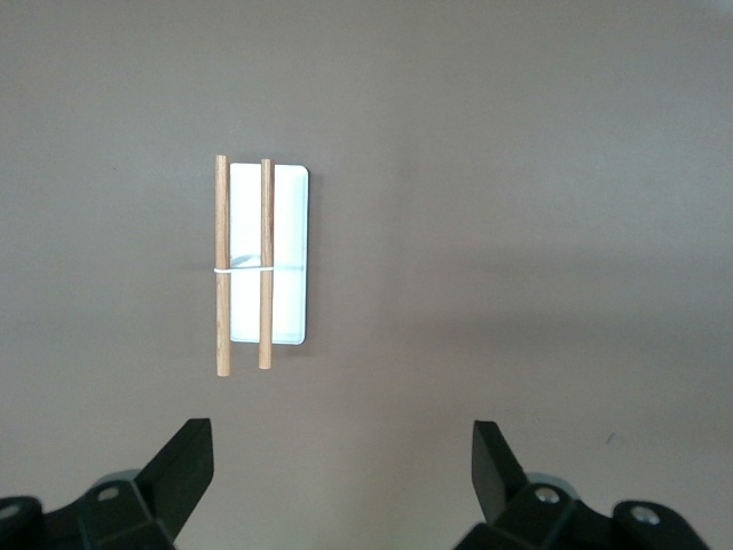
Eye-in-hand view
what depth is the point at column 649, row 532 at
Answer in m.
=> ~0.090 m
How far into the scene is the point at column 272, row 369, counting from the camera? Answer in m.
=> ~0.627 m
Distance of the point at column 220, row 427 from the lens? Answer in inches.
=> ~25.3 in
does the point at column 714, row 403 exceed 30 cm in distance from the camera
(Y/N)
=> Y
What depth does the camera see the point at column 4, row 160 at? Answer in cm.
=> ~58.8 cm
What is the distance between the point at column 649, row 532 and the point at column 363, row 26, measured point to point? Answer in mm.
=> ~600 mm
